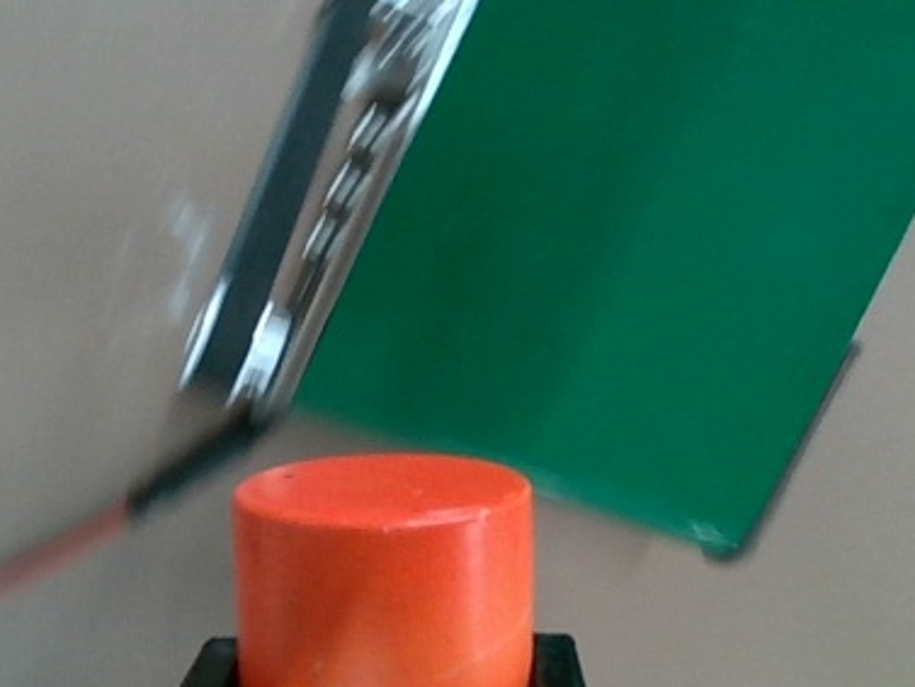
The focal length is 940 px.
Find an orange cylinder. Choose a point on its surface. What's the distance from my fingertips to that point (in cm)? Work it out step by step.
Where the fingertips would meet: at (390, 686), depth ~ 16.4 cm
Orange cylinder: at (384, 564), depth ~ 12.5 cm
Forward = object depth - fingertip depth = 12.5 - 16.4 = -3.9 cm
Right of the fingertips ~ 0.2 cm
Down from the fingertips ~ -3.1 cm
Straight-line distance = sqrt(forward**2 + right**2 + down**2) = sqrt((-3.9)**2 + 0.2**2 + (-3.1)**2) = 5.0 cm
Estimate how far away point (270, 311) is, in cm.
23.3
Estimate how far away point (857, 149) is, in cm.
25.8
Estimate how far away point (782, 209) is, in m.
0.258
